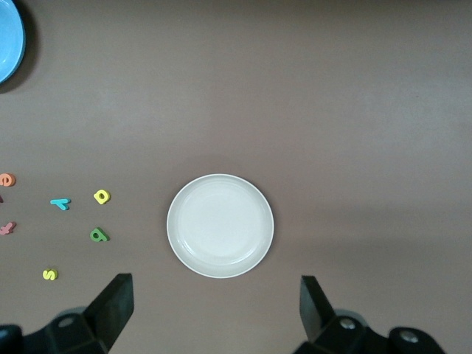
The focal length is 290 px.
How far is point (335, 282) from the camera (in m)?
0.555
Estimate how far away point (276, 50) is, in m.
0.513
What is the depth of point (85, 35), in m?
0.523
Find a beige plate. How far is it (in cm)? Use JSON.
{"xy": [220, 226], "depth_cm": 54.7}
